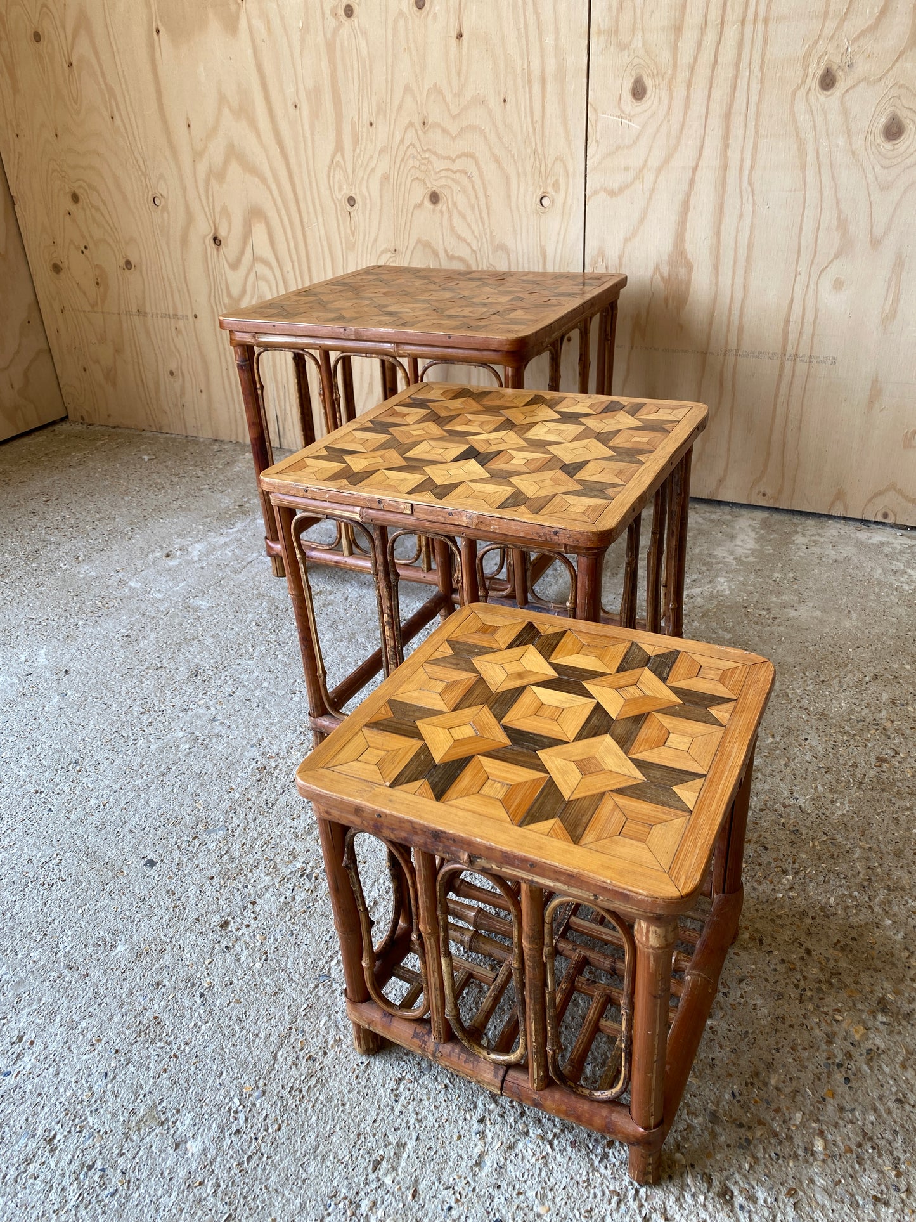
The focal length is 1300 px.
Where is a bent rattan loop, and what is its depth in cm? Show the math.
Location: (515, 963)
Endpoints: (463, 865), (499, 1063)
Apparent size = √((499 - 463)² + (1063 - 865)²) = 201 px
True size ≈ 19.8 cm
Depth = focal length · true size / apparent size = 1300 · 19.8 / 201 = 128.1 cm
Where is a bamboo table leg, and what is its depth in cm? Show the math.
Location: (651, 1035)
Endpoints: (644, 1182), (656, 920)
Apparent size = √((656 - 644)² + (1182 - 920)²) = 262 px
True size ≈ 23.8 cm
Depth = focal length · true size / apparent size = 1300 · 23.8 / 262 = 118.1 cm
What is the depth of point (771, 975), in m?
1.533
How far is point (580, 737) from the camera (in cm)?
126.0
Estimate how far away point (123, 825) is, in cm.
185.2
